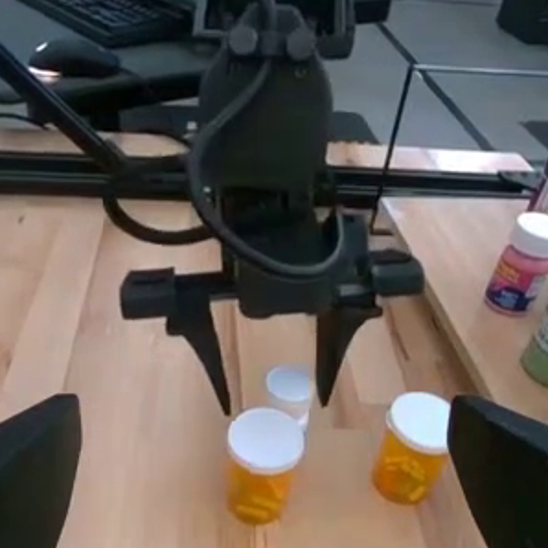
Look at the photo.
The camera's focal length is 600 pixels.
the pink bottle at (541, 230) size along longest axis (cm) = 8.4
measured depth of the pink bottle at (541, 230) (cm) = 45.8
